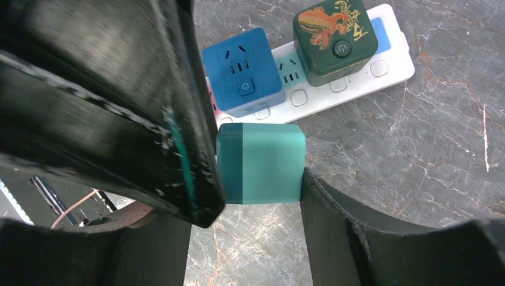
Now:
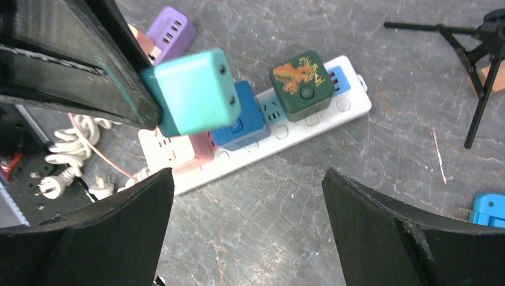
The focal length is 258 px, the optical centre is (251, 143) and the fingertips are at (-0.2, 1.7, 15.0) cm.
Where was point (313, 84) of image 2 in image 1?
[351, 38]
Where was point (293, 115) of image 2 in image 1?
[318, 77]
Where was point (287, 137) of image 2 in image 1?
[305, 104]
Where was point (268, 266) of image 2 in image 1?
[271, 247]
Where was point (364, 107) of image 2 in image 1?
[405, 73]
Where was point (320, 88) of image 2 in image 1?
[360, 43]
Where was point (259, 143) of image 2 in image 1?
[271, 110]
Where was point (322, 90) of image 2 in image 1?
[362, 46]
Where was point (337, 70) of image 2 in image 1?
[377, 22]
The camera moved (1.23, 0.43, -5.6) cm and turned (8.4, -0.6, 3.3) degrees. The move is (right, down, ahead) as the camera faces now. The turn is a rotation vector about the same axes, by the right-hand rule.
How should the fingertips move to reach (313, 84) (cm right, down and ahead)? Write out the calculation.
Same point in image 1: (351, 38)
Lens distortion: small
Corrected for the turn = (351, 38) rotated by (-8.4, 0.6, -3.3) degrees = (344, 74)
Disparity in x = 344 - 313 = 31 px
Pixels from centre = 344 - 251 = 93 px
Depth = (focal length * move right - pixels from centre * move ahead) / disparity = (258 * 1.23 - 93 * (-5.6)) / 31 = (317.34 - (-520.8)) / 31 = 838.14 / 31 = 27.0 cm
Right of the camera = (x - centre x) * depth / focal length = (313 - 251) * 27.0 / 258 = 6.5 cm
Down from the camera = (y - centre y) * depth / focal length = (84 - 143) * 27.0 / 258 = -6.2 cm
Offset = (right, down, depth) - fingertips = (6.5, -6.2, 27.0) - (-0.2, 1.7, 15.0) = (6.7, -7.9, 12.0) cm
If I closed now, would that point be between the fingertips? no
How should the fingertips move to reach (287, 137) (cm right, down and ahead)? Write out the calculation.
Same point in image 1: (305, 104)
Lens distortion: small
Corrected for the turn = (305, 104) rotated by (-8.4, 0.6, -3.3) degrees = (306, 139)
Disparity in x = 306 - 287 = 19 px
Pixels from centre = 306 - 251 = 55 px
Depth = (focal length * move right - pixels from centre * move ahead) / disparity = (258 * 1.23 - 55 * (-5.6)) / 19 = (317.34 - (-308)) / 19 = 625.34 / 19 = 32.9 cm
Right of the camera = (x - centre x) * depth / focal length = (287 - 251) * 32.9 / 258 = 4.6 cm
Down from the camera = (y - centre y) * depth / focal length = (137 - 143) * 32.9 / 258 = -0.8 cm
Offset = (right, down, depth) - fingertips = (4.6, -0.8, 32.9) - (-0.2, 1.7, 15.0) = (4.8, -2.5, 17.9) cm
If I closed now, would that point be between the fingertips? no
